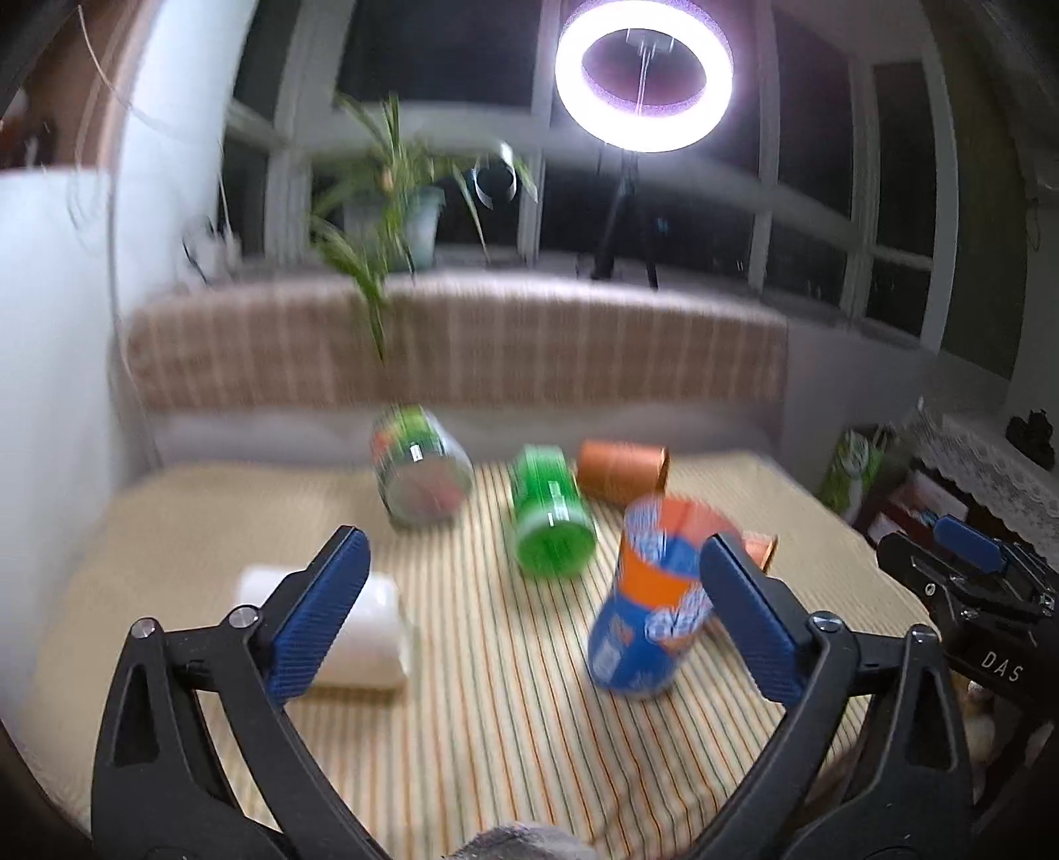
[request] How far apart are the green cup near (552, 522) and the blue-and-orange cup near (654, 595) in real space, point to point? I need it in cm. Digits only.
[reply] 12.2
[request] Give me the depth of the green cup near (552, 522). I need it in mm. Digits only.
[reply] 288
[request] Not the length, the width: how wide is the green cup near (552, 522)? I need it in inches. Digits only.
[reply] 2.4
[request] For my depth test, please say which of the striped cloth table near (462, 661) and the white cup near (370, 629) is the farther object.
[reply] striped cloth table
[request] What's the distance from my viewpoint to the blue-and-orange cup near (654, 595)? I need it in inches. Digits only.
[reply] 6.9
